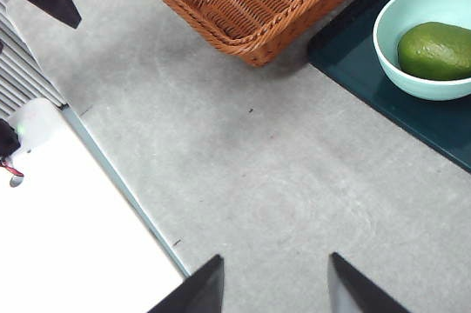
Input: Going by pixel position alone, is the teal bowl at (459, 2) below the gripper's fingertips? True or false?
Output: False.
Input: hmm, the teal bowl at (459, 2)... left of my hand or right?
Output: right
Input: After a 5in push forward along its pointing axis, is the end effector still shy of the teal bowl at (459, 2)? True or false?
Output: True.
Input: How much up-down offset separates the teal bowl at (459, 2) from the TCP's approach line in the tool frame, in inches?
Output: 3.5 up
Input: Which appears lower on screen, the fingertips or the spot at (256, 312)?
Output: The spot at (256, 312).
